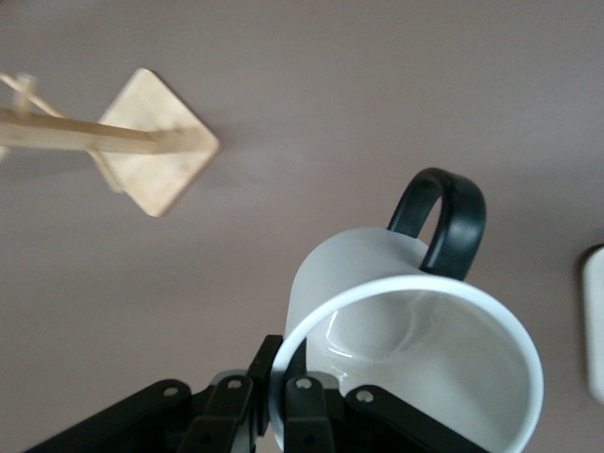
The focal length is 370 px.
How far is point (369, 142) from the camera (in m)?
0.494
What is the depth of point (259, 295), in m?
0.557
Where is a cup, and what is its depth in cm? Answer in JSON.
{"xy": [387, 315], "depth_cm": 19.8}
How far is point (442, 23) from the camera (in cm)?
45.6
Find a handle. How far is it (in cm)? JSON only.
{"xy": [460, 226], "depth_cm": 11.3}
